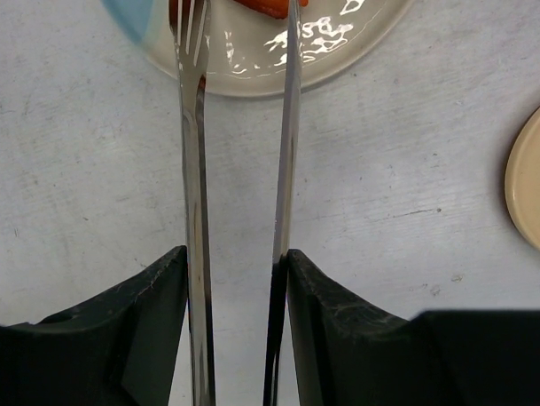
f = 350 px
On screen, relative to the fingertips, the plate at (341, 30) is higher.
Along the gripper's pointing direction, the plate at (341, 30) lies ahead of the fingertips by 12 cm.
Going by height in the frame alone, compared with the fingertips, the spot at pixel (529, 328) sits lower.
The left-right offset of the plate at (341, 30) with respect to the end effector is 6 cm right.
